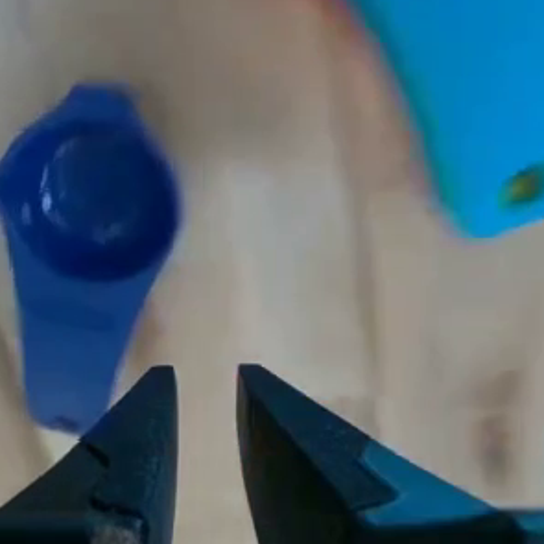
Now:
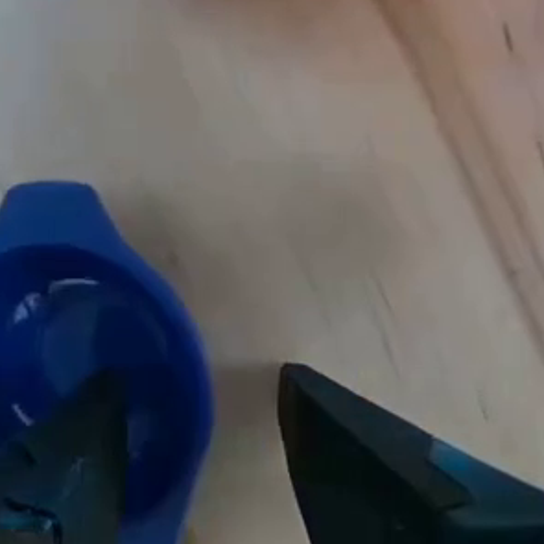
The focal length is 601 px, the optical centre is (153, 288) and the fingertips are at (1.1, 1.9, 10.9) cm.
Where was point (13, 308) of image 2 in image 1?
[58, 147]
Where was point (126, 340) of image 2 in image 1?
[125, 176]
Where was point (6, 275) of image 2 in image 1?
[61, 133]
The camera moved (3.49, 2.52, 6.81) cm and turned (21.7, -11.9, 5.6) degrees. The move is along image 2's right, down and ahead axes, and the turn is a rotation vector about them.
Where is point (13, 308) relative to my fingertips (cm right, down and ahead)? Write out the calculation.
Match in image 1: (58, 147)
Lens distortion: small
Without the rotation = (58, 147) rotated by (-21.7, 11.9, -5.6) degrees = (184, 382)
Shift in x = 184 − 13 = 171 px
Pixels from centre = 184 − 153 = 31 px
Depth = (focal length × move right − pixels from centre × move ahead) / shift = (601 × 3.49 − 31 × 6.81) / 171 = (2097.49 − 211.11) / 171 = 1886.38 / 171 = 11.0 cm
Right of the camera = (x − centre x) × depth / focal length = (13 − 153) × 11.0 / 601 = -2.6 cm
Down from the camera = (y − centre y) × depth / focal length = (308 − 288) × 11.0 / 601 = 0.4 cm
Offset = (right, down, depth) − fingertips = (-2.6, 0.4, 11.0) − (1.1, 1.9, 10.9) = (-3.7, -1.5, 0.1) cm
If I closed now, would that point be between the fingertips? maybe
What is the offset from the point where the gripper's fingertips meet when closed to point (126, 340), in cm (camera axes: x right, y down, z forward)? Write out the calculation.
Match in image 1: (125, 176)
Lens distortion: small
Without the rotation = (125, 176) rotated by (-21.7, 11.9, -5.6) degrees = (252, 404)
Shift in x = 252 − 126 = 126 px
Pixels from centre = 252 − 153 = 99 px
Depth = (focal length × move right − pixels from centre × move ahead) / shift = (601 × 3.49 − 99 × 6.81) / 126 = (2097.49 − 674.19) / 126 = 1423.3 / 126 = 11.3 cm
Right of the camera = (x − centre x) × depth / focal length = (126 − 153) × 11.3 / 601 = -0.5 cm
Down from the camera = (y − centre y) × depth / focal length = (340 − 288) × 11.3 / 601 = 1.0 cm
Offset = (right, down, depth) − fingertips = (-0.5, 1.0, 11.3) − (1.1, 1.9, 10.9) = (-1.6, -0.9, 0.4) cm
If I closed now, would that point be between the fingertips? maybe
